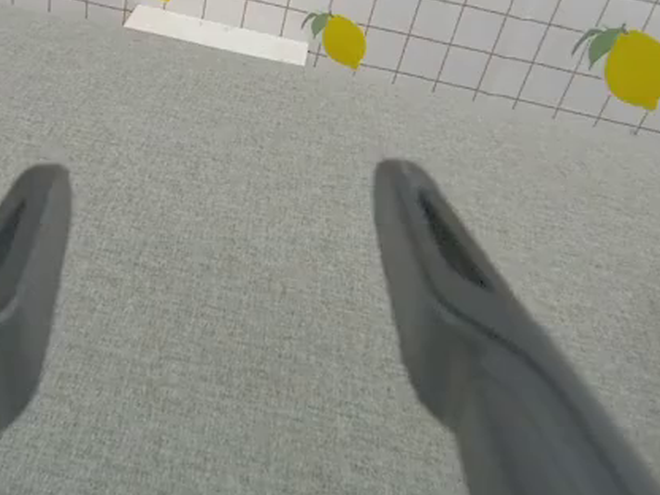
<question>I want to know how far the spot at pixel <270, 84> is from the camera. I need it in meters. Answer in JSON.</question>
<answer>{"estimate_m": 0.402}</answer>
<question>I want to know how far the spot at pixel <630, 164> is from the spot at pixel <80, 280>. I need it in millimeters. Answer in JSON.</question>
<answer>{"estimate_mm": 292}</answer>
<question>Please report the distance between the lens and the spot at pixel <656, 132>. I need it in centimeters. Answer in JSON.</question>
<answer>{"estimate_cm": 99.7}</answer>
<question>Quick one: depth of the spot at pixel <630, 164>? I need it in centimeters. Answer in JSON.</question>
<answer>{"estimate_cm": 42.5}</answer>
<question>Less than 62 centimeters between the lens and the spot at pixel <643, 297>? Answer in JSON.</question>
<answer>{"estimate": true}</answer>
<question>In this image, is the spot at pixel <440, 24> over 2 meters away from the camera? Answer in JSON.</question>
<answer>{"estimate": false}</answer>
